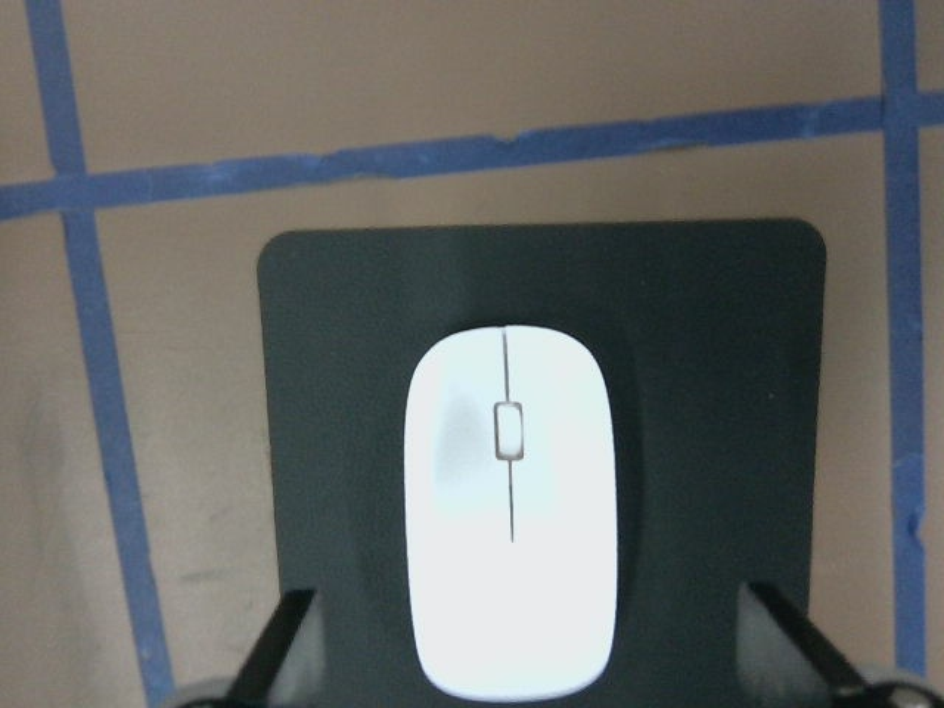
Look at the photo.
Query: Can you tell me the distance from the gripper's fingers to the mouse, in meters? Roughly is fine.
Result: 0.04 meters
